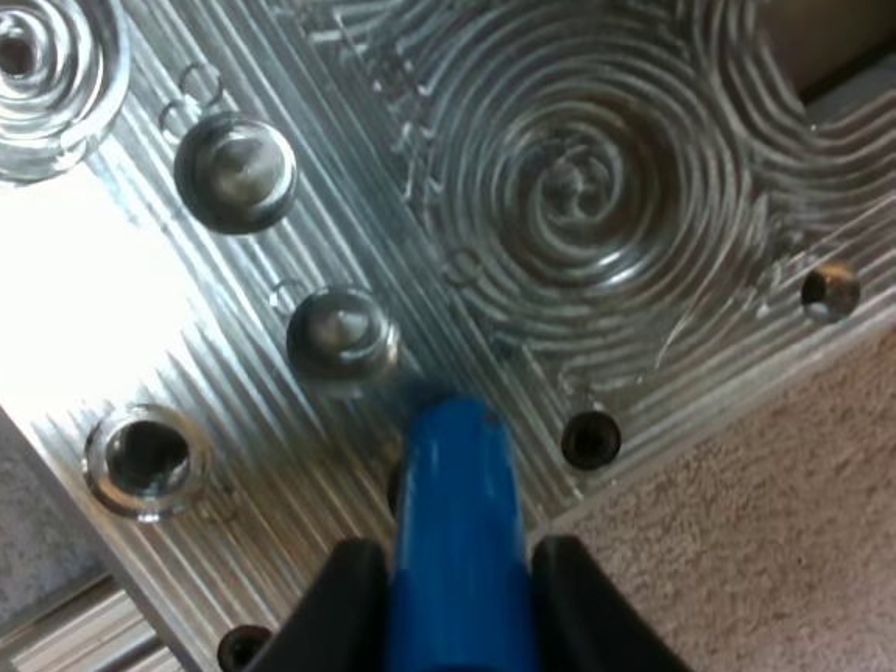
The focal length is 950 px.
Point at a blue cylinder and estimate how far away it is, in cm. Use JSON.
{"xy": [462, 611], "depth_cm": 9.0}
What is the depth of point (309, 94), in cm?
14.4
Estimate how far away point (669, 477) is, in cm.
22.7
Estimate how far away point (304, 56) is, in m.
0.143
